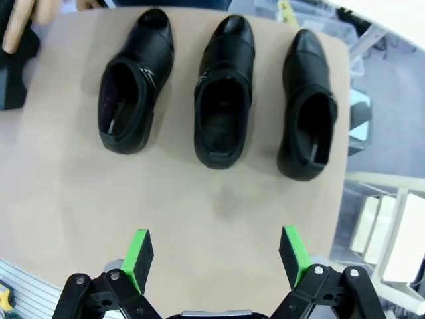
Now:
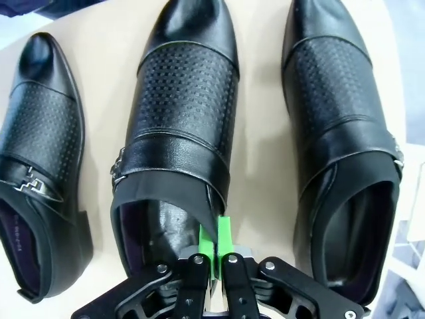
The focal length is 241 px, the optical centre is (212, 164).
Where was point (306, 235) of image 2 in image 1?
[288, 123]
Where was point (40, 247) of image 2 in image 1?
[136, 105]
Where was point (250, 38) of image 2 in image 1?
[271, 49]
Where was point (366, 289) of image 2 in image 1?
[320, 165]
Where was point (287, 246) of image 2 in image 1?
[272, 160]
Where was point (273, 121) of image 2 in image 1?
[275, 89]
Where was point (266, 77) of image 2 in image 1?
[275, 68]
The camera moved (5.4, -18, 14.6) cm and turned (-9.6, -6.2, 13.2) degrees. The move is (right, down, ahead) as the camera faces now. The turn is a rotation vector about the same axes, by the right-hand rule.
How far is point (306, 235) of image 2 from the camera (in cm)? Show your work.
In image 1: (288, 123)
Lens distortion: too large to triangulate
Depth by eye ≈ 14.5 cm
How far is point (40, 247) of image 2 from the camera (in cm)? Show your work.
In image 1: (136, 105)
Lens distortion: too large to triangulate
Depth by eye ≈ 15.9 cm
